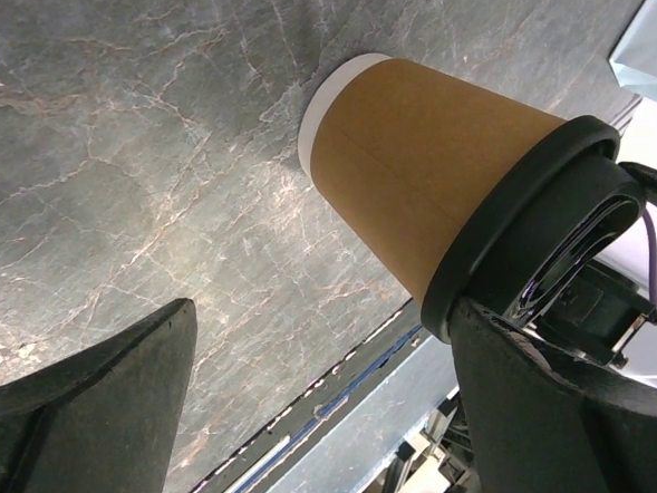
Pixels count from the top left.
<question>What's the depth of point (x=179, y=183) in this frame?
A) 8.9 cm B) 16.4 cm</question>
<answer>B) 16.4 cm</answer>
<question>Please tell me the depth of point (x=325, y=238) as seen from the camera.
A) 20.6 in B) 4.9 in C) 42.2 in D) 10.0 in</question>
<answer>D) 10.0 in</answer>
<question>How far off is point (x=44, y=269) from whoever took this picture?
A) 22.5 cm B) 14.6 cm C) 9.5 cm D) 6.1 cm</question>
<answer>B) 14.6 cm</answer>
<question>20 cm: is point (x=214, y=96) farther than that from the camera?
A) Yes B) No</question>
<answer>B) No</answer>
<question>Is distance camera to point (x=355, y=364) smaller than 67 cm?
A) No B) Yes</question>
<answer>B) Yes</answer>
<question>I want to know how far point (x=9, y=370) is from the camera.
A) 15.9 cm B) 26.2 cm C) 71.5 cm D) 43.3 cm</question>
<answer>A) 15.9 cm</answer>
